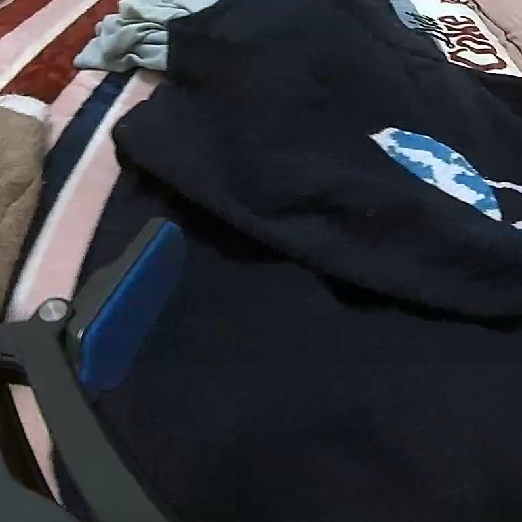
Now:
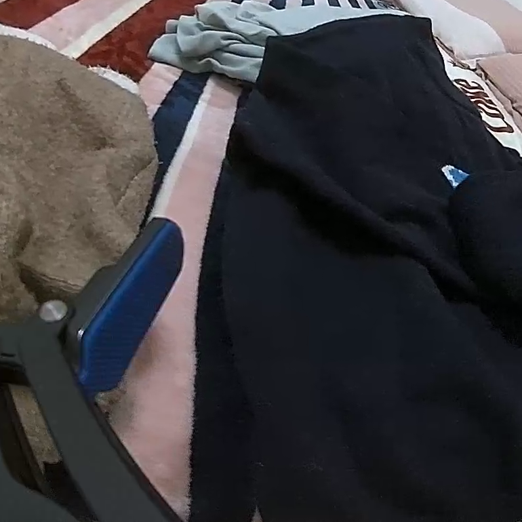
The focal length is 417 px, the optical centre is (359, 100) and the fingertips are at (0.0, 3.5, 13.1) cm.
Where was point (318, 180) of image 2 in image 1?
[202, 178]
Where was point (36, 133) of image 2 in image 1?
out of view
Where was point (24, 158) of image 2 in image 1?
out of view
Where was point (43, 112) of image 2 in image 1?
out of view
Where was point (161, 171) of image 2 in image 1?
[51, 189]
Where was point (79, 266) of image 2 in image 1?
out of view
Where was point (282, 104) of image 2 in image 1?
[190, 92]
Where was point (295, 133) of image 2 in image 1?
[194, 123]
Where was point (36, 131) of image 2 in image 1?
out of view
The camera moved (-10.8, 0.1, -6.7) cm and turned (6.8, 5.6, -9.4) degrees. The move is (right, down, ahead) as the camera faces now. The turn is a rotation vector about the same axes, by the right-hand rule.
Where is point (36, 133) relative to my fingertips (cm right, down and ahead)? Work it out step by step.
Same point in image 1: out of view, so can't triangulate
Depth ≈ 17.4 cm
Right of the camera ≈ -17.4 cm
Down from the camera ≈ 1.8 cm
From the fingertips = (right, down, depth) − fingertips = (-17.4, 1.8, 17.4) − (0.0, 3.5, 13.1) = (-17.4, -1.7, 4.3) cm
If I closed now, would that point be between the fingertips? no
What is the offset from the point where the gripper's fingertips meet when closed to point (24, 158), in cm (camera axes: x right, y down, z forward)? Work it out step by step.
Same point in image 1: out of view, so can't triangulate
Depth ≈ 15.6 cm
Right of the camera ≈ -16.7 cm
Down from the camera ≈ 2.9 cm
From the fingertips = (right, down, depth) − fingertips = (-16.7, 2.9, 15.6) − (0.0, 3.5, 13.1) = (-16.7, -0.6, 2.5) cm
If I closed now, would that point be between the fingertips? no
